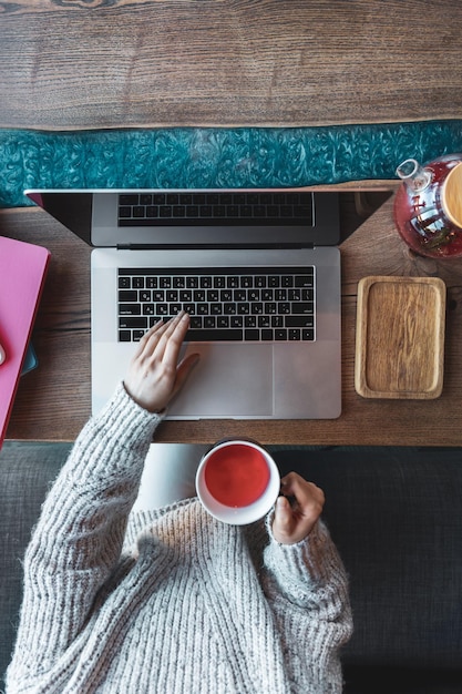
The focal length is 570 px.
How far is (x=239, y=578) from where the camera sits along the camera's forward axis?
0.82 m

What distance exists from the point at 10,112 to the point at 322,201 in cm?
49

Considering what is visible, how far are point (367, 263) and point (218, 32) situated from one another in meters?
0.40

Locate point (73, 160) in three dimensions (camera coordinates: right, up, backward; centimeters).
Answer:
(-25, 30, -91)

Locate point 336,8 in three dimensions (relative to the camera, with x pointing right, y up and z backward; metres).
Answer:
(0.15, 0.50, -0.83)

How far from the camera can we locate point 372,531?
0.98 m

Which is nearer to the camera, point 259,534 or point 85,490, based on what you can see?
point 85,490

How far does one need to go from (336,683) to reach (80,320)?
0.65 metres

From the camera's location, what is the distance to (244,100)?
0.85m

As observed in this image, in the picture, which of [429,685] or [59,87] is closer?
[59,87]

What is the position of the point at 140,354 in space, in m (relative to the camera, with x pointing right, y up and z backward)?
(-0.13, -0.01, -0.81)

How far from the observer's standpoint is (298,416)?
850 millimetres

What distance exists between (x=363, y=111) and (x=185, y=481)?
680 mm

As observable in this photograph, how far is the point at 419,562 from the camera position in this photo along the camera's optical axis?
3.21ft

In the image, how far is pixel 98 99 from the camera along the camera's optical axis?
85 cm

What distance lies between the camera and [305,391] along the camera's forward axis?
0.85 metres

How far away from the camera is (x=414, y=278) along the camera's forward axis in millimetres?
843

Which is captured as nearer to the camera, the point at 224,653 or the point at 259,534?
the point at 224,653

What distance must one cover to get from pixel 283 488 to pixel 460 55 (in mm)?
680

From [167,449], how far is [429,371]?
0.47 metres

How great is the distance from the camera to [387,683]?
102 cm
